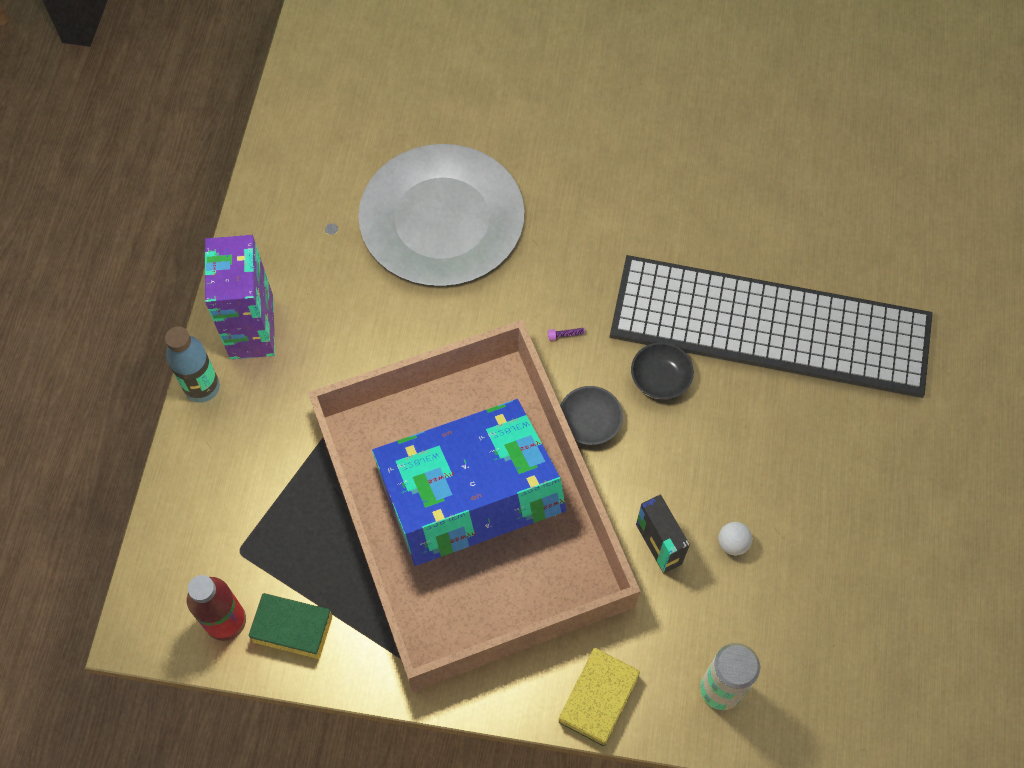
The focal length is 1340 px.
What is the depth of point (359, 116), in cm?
202.0
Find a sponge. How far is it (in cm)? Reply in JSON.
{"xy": [599, 696], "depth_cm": 163.1}
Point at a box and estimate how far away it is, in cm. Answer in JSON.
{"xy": [469, 481], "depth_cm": 166.3}
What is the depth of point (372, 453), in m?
1.789
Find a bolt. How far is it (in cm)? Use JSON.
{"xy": [564, 333], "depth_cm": 185.6}
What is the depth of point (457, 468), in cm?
168.3
